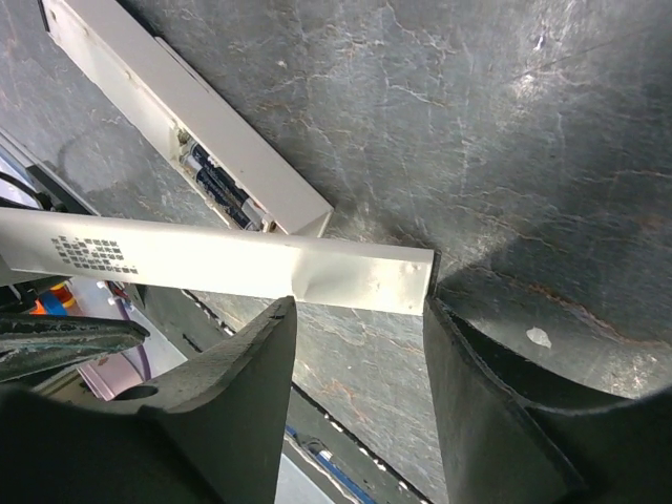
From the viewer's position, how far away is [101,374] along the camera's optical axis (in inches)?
29.43

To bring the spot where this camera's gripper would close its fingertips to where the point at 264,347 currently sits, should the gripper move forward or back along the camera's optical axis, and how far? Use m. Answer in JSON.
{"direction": "back", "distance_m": 0.049}

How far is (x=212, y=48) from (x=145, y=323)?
1.293ft

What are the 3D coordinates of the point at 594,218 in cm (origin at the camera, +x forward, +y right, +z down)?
(9.6, 5.7, -0.7)

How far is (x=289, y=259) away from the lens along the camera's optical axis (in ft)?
0.47

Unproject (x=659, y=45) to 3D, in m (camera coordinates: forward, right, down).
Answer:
(0.073, 0.055, -0.035)

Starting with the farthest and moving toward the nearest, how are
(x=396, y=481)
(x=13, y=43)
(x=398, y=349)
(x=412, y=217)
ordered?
(x=13, y=43)
(x=396, y=481)
(x=398, y=349)
(x=412, y=217)

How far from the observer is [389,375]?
0.20 meters

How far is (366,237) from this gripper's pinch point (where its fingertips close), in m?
0.02

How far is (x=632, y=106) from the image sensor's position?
0.08 m

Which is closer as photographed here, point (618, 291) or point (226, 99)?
point (618, 291)

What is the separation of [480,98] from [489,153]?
0.01 metres

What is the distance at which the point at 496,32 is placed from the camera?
9.1 centimetres

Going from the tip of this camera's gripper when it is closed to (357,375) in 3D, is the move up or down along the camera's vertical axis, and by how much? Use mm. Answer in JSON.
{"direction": "down", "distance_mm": 41}

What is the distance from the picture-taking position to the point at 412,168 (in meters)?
0.13

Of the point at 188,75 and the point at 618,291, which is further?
the point at 188,75

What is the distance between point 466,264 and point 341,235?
0.05 m

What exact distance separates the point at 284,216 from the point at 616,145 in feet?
0.32

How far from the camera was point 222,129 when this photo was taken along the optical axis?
0.538ft

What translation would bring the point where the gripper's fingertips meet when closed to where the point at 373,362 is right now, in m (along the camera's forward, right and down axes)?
(0.050, 0.009, 0.031)

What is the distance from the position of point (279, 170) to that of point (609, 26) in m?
0.11

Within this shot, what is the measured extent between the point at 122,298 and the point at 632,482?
1.784 ft

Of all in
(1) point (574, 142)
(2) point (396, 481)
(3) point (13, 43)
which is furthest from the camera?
(3) point (13, 43)

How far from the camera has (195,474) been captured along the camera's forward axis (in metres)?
0.06

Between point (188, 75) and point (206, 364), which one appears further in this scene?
point (188, 75)

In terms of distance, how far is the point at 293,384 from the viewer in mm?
286

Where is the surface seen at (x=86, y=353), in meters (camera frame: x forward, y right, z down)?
(0.168, -0.090, 0.037)
